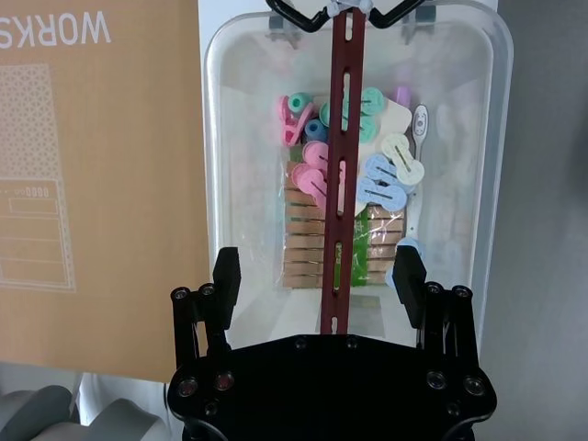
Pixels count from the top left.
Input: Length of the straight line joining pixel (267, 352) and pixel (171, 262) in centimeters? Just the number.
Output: 41.1
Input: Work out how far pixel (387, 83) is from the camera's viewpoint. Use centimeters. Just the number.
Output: 35.4
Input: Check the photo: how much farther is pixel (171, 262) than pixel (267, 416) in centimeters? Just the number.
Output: 39.9
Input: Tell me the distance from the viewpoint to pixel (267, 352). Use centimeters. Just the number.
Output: 11.9
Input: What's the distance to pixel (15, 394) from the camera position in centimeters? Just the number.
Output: 60.4
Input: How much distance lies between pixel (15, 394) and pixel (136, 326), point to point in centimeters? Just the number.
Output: 28.3
